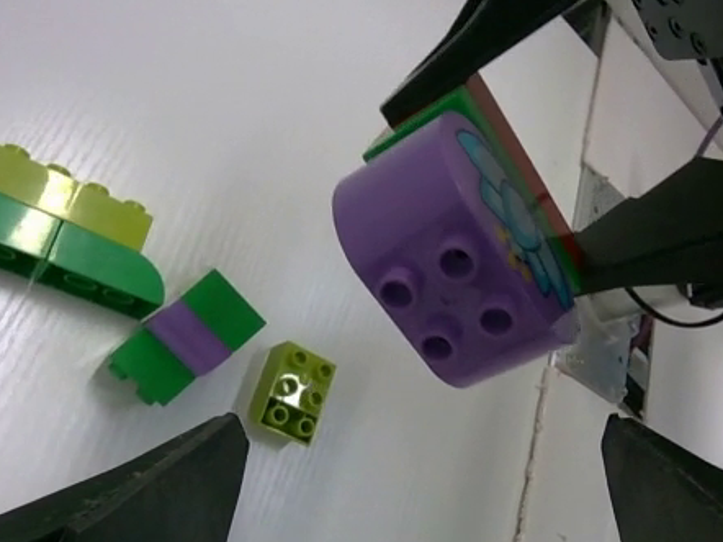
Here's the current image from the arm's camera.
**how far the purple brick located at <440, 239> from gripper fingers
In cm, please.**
4.4

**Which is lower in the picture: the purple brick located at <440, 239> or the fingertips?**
the fingertips

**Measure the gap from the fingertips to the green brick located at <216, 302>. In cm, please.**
15.4

